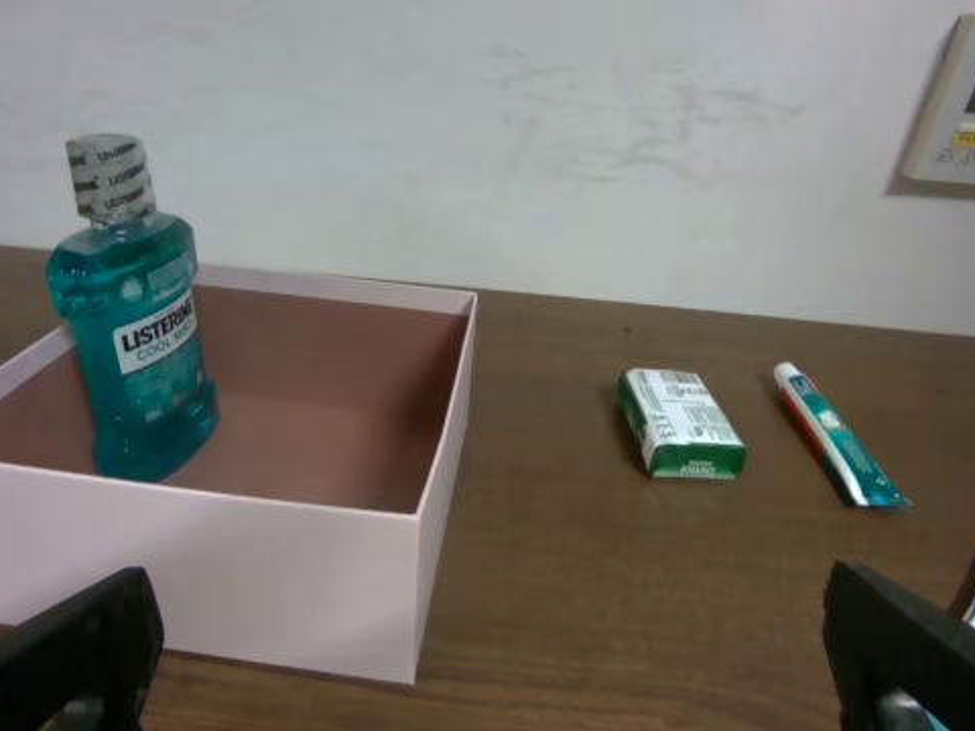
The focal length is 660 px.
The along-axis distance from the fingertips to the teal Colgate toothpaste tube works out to 260 millimeters.
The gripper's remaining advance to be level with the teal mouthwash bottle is 212 millimeters.
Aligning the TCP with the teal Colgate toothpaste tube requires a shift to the right.
